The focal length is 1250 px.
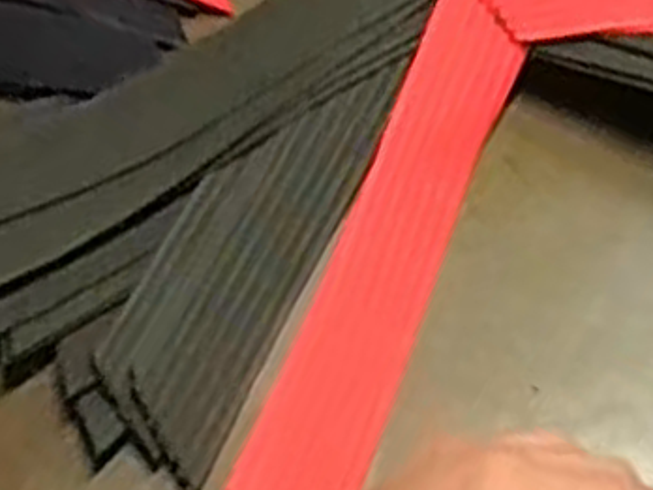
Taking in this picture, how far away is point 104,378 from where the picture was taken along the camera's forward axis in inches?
15.11

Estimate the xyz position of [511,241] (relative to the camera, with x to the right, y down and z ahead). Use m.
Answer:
(0.062, -0.001, 0.419)

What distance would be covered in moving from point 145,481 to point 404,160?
0.132 meters

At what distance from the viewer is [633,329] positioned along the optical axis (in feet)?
1.322

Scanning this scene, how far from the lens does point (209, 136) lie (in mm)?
420

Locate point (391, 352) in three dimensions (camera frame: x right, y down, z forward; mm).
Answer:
(21, 34, 398)

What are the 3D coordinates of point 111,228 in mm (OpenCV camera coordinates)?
(-68, -6, 407)

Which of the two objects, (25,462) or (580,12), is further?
(580,12)

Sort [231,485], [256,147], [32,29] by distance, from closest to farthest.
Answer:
[231,485], [256,147], [32,29]

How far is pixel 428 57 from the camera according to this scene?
425 mm

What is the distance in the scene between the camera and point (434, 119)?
42.3cm

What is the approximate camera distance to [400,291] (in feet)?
1.335

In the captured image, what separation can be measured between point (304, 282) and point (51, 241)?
0.079 meters

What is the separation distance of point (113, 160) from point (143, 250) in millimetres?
32

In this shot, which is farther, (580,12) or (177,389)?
(580,12)

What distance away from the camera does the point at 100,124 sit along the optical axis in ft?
1.377

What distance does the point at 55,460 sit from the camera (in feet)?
1.255

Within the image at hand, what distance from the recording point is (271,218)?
414 mm

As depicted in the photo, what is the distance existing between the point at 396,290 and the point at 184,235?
7.0cm

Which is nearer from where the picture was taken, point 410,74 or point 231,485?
point 231,485

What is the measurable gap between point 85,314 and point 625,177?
0.188m

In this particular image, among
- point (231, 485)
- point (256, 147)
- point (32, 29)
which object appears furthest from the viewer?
point (32, 29)

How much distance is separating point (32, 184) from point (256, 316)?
82mm
